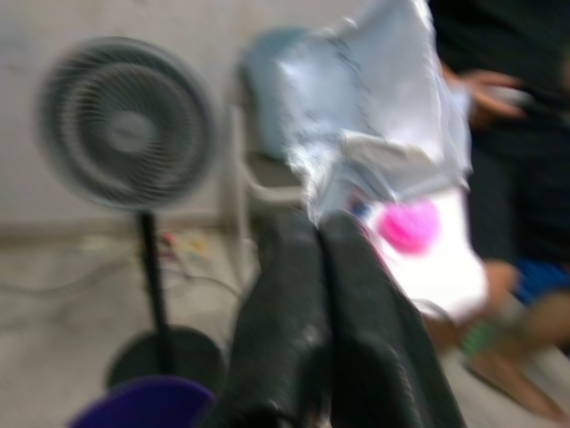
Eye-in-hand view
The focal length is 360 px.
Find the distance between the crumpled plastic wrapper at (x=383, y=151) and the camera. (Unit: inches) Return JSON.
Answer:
{"value_in": 4.2}
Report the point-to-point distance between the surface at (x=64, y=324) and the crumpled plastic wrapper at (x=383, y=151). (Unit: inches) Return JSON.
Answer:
{"value_in": 46.0}
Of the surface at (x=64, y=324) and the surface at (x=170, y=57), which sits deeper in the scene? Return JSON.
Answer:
{"value": "surface at (x=64, y=324)"}
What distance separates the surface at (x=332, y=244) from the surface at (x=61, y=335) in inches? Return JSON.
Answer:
{"value_in": 45.0}
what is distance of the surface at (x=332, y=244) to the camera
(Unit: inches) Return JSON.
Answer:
{"value_in": 3.2}
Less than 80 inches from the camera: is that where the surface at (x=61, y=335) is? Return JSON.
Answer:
{"value": true}
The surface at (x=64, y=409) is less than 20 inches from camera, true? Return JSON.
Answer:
{"value": false}
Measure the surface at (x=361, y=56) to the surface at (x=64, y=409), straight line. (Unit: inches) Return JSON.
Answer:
{"value_in": 39.8}
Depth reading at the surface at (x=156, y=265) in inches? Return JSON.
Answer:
{"value_in": 30.2}
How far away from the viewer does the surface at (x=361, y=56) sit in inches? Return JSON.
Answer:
{"value_in": 5.0}
